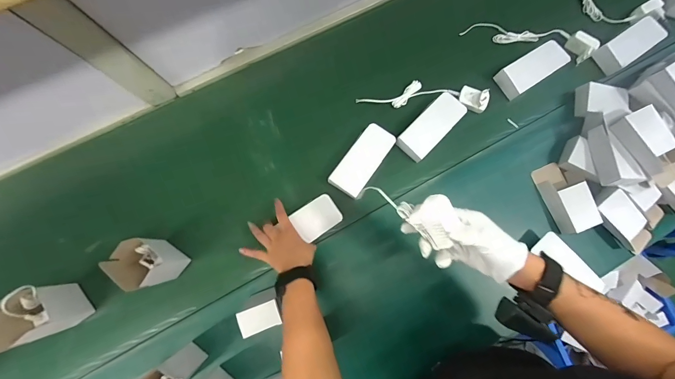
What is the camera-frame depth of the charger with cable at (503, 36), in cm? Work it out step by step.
Opposite edges: (475, 23), (596, 51)
Actual size parallel to the image plane: about 27.2 cm
Apparent size = sqrt((596 - 475)^2 + (51 - 23)^2) = 124 px
Focal length: about 320 px
Depth = focal length * actual size / apparent size = 320 * 27.2 / 124 = 70.2 cm
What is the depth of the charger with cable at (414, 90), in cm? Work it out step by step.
Opposite edges: (356, 99), (487, 107)
Actual size parallel to the image plane: about 27.3 cm
Apparent size = sqrt((487 - 356)^2 + (107 - 99)^2) = 131 px
Depth = focal length * actual size / apparent size = 320 * 27.3 / 131 = 66.7 cm
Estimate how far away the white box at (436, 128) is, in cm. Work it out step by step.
Opposite edges: (458, 99), (405, 153)
Actual size parallel to the image plane: about 15.3 cm
Apparent size = sqrt((458 - 405)^2 + (153 - 99)^2) = 76 px
Depth = focal length * actual size / apparent size = 320 * 15.3 / 76 = 64.4 cm
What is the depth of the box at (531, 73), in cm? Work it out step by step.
Opposite edges: (500, 89), (563, 48)
Actual size parallel to the image plane: about 16.1 cm
Apparent size = sqrt((563 - 500)^2 + (89 - 48)^2) = 75 px
Depth = focal length * actual size / apparent size = 320 * 16.1 / 75 = 68.7 cm
